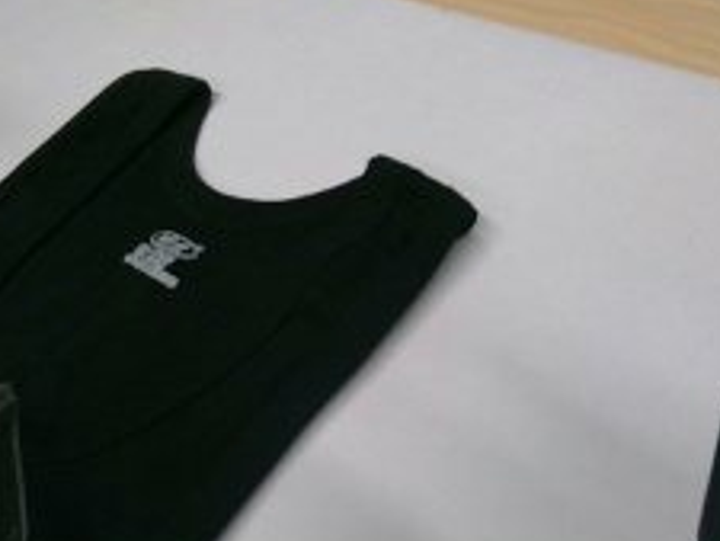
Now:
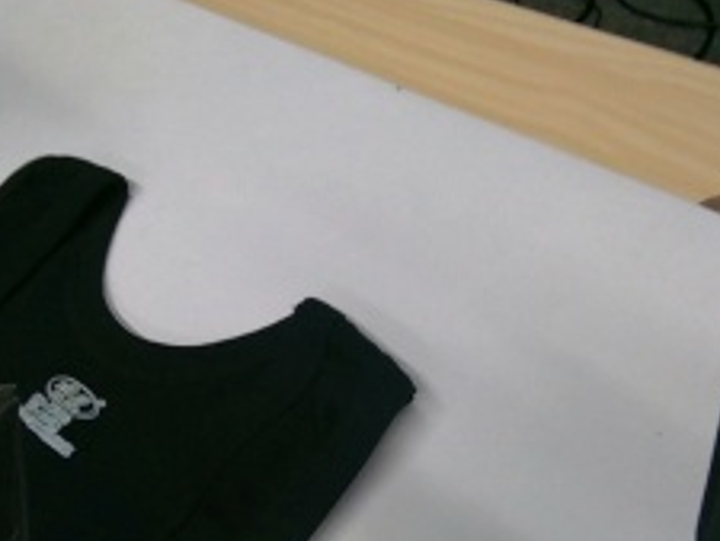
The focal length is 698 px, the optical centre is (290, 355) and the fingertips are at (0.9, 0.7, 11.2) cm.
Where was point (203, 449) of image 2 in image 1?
[293, 272]
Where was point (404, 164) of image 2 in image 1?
[455, 61]
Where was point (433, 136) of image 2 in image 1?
[478, 40]
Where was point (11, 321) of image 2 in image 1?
[114, 194]
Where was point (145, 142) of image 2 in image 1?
[224, 58]
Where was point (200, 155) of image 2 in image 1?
[273, 64]
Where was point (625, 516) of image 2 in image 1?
[663, 300]
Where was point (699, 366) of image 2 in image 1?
out of view
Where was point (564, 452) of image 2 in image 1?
[608, 257]
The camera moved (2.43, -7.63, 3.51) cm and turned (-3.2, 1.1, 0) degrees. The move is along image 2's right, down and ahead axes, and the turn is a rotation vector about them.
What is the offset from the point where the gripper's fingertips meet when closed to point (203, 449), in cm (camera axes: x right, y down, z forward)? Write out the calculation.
Same point in image 1: (293, 272)
Lens distortion: small
Corrected for the turn = (293, 272) rotated by (3.2, -1.1, 0) degrees = (280, 232)
Shift in y = 232 - 449 = -217 px
Pixels from centre = 232 - 355 = -123 px
Depth = (focal length · move down - pixels from centre · move ahead) / shift = (698 · (-7.63) - (-123) · 3.51) / (-217) = (-5325.74 - (-431.73)) / (-217) = -4894.01 / (-217) = 22.6 cm
Right of the camera = (x - centre x) · depth / focal length = (203 - 290) · 22.6 / 698 = -2.8 cm
Down from the camera = (y - centre y) · depth / focal length = (449 - 355) · 22.6 / 698 = 3.0 cm
From the fingertips = (right, down, depth) - fingertips = (-2.8, 3.0, 22.6) - (0.9, 0.7, 11.2) = (-3.7, 2.3, 11.4) cm
Between the fingers? no
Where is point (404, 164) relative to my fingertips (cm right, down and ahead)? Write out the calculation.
Same point in image 1: (455, 61)
Lens distortion: small
Corrected for the turn = (455, 61) rotated by (3.2, -1.1, 0) degrees = (445, 15)
Shift in y = 15 - 164 = -149 px
Pixels from centre = 15 - 355 = -340 px
Depth = (focal length · move down - pixels from centre · move ahead) / shift = (698 · (-7.63) - (-340) · 3.51) / (-149) = (-5325.74 - (-1193.4)) / (-149) = -4132.34 / (-149) = 27.7 cm
Right of the camera = (x - centre x) · depth / focal length = (404 - 290) · 27.7 / 698 = 4.5 cm
Down from the camera = (y - centre y) · depth / focal length = (164 - 355) · 27.7 / 698 = -7.6 cm
From the fingertips = (right, down, depth) - fingertips = (4.5, -7.6, 27.7) - (0.9, 0.7, 11.2) = (3.6, -8.3, 16.5) cm
Between the fingers? no
